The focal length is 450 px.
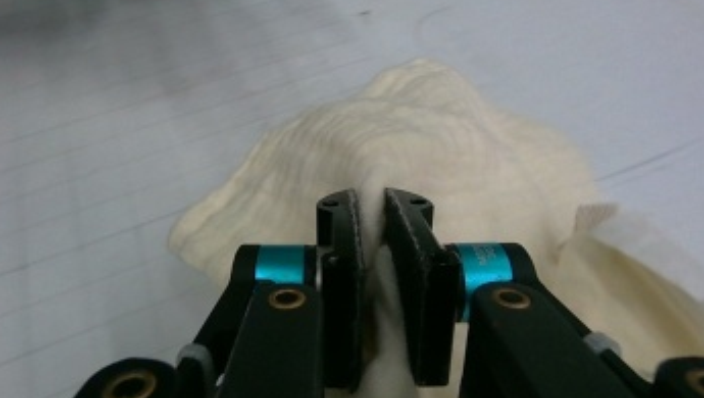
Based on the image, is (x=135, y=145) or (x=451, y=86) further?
(x=135, y=145)

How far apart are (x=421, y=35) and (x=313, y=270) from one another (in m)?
0.224

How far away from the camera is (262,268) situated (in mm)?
80

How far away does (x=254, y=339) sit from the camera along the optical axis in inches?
2.26

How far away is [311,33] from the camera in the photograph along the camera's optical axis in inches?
10.59

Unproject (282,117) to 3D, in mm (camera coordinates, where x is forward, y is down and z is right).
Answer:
(229, -42, -36)

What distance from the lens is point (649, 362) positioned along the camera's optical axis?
0.152 m

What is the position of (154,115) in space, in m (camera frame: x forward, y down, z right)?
(0.229, -0.044, -0.105)

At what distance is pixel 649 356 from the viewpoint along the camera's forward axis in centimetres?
15.2

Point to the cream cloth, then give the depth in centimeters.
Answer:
(421, 141), 15.7 centimeters

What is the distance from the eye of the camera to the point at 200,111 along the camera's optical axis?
0.756 feet

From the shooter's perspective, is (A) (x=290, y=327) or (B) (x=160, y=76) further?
(B) (x=160, y=76)

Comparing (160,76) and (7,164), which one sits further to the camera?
(160,76)

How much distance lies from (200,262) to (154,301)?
23mm

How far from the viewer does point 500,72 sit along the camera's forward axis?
25.1cm

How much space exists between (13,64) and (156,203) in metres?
0.148

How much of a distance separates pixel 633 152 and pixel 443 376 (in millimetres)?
190

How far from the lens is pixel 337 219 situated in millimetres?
92
